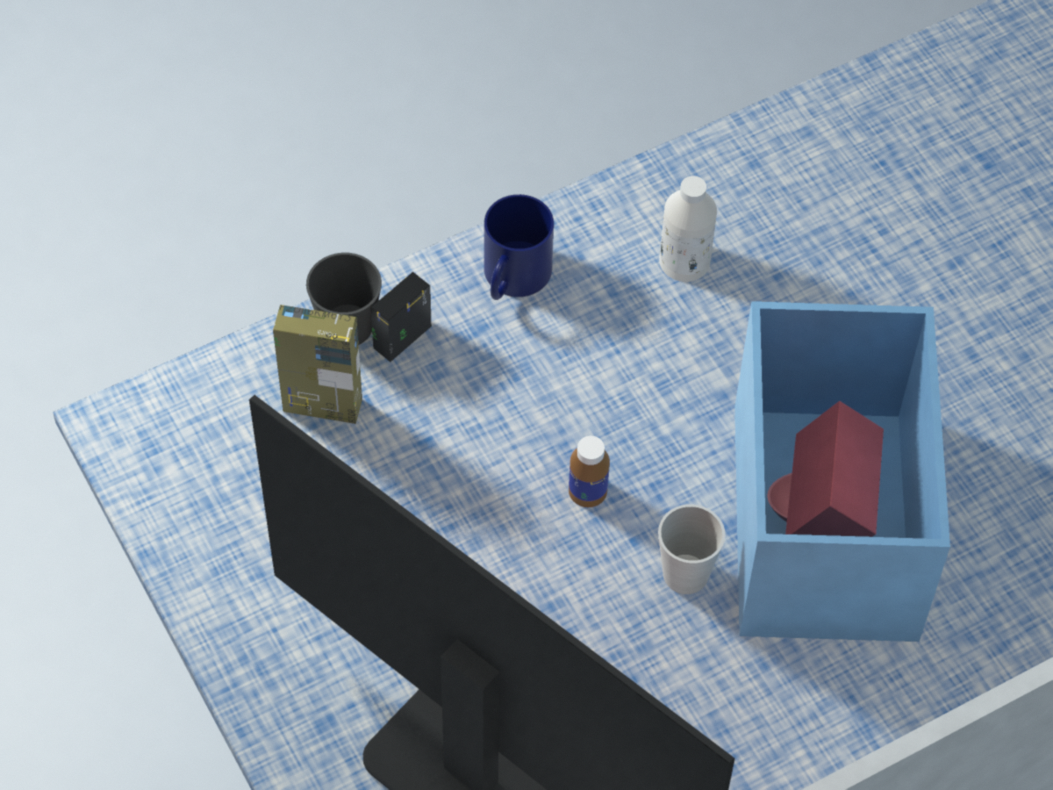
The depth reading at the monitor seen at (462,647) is 2.52 m.
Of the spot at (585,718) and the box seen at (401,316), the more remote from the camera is the box seen at (401,316).
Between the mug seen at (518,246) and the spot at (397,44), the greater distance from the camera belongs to the spot at (397,44).
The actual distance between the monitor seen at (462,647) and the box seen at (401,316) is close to 0.57 m.
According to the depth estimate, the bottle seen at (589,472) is 2.87 m from the camera.
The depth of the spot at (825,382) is 2.93 m.
